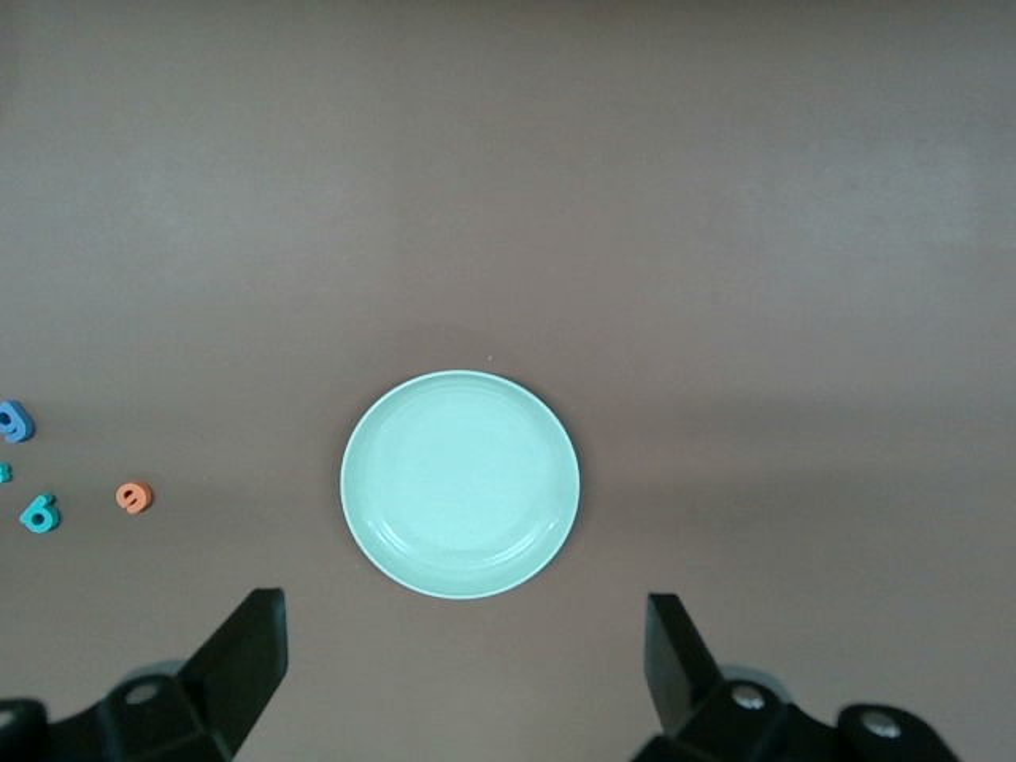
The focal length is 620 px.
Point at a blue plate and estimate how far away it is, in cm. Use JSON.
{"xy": [461, 467], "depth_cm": 53.0}
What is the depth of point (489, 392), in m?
0.517
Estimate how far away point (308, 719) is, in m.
0.572
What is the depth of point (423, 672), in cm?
56.5
